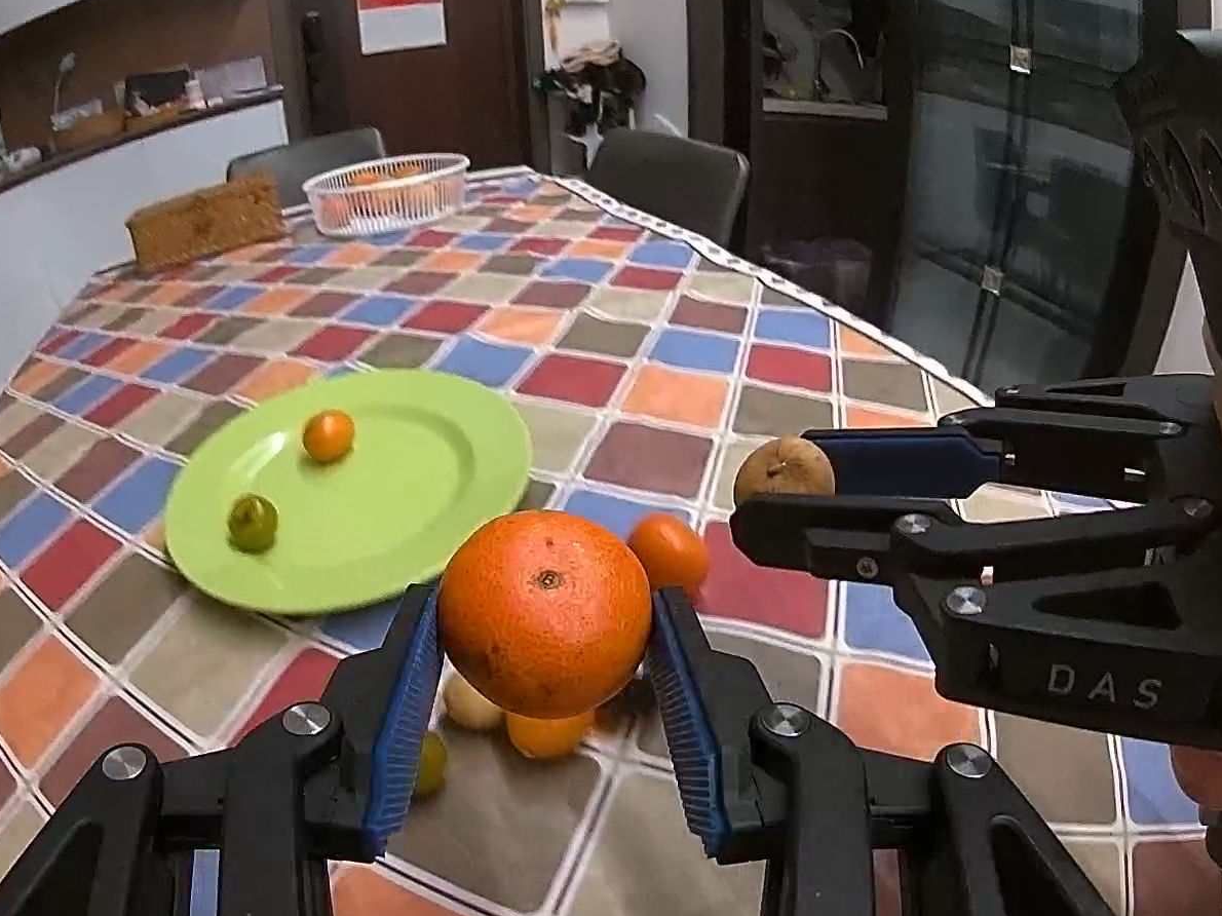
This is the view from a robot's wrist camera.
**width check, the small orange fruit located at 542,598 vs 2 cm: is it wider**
Yes

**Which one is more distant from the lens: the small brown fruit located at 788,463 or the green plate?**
The more distant is the green plate.

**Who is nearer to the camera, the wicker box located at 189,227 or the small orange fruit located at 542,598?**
It's the small orange fruit.

